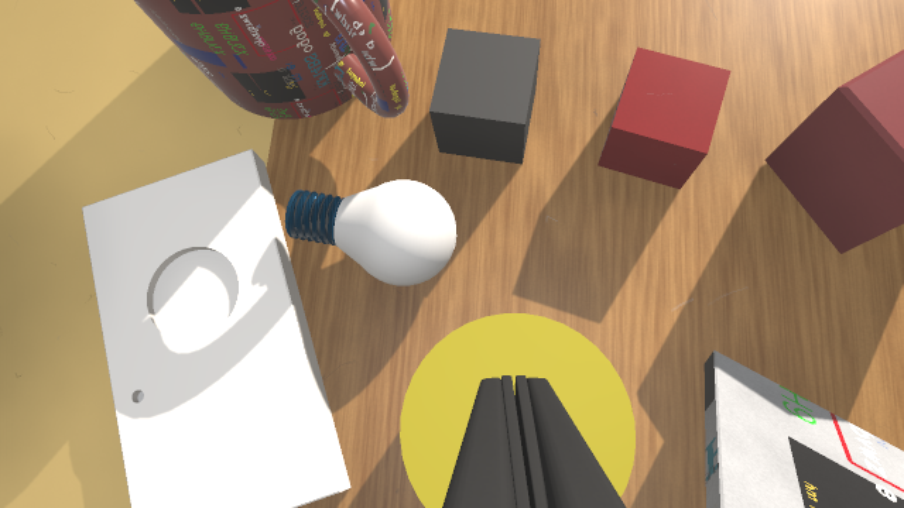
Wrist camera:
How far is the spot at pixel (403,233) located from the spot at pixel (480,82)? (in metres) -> 0.056
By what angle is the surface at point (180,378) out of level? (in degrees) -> 0
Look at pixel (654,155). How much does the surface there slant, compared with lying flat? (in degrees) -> 90
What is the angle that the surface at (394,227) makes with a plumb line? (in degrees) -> 78
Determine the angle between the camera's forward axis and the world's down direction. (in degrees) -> 16
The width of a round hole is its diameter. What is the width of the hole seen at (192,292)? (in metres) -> 0.032
